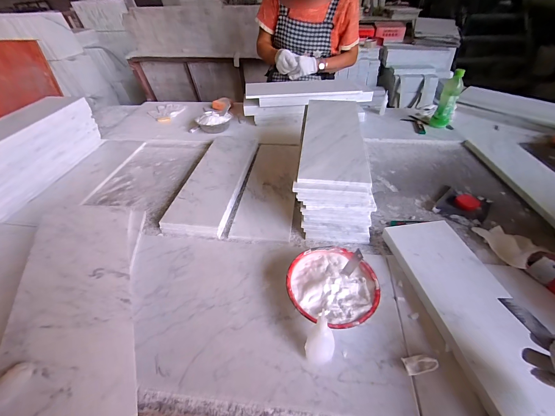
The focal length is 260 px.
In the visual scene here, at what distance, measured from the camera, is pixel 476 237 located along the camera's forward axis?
63.0 cm

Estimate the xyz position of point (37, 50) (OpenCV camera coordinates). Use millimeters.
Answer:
(-1747, -1143, 1897)

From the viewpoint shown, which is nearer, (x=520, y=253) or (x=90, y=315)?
(x=90, y=315)

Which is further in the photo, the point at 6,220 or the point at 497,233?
the point at 6,220

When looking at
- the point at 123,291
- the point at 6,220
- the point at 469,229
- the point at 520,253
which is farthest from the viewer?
the point at 6,220

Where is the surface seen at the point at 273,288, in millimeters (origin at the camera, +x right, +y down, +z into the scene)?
(-8, 164, 532)

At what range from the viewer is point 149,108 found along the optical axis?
1292 millimetres

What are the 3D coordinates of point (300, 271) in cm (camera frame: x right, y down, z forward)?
(4.6, 12.8, 52.7)

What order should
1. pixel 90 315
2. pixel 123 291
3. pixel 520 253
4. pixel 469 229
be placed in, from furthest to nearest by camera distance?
pixel 469 229 > pixel 520 253 > pixel 123 291 > pixel 90 315

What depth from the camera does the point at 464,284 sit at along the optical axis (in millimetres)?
498

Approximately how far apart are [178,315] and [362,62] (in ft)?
7.714

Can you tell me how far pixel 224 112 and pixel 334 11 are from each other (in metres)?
0.693

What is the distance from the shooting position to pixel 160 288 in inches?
21.00

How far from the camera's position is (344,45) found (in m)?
1.264

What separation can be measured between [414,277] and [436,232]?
0.141 metres

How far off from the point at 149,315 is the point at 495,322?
59.6 centimetres

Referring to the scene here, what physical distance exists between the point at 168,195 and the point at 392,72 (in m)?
2.131

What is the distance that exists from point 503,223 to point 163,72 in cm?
241.5

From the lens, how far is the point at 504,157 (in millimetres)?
914

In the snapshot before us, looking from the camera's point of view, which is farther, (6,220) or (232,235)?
(6,220)

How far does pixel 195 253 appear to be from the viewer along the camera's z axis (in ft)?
1.978

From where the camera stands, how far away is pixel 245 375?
426 millimetres

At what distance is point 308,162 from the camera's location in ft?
1.953
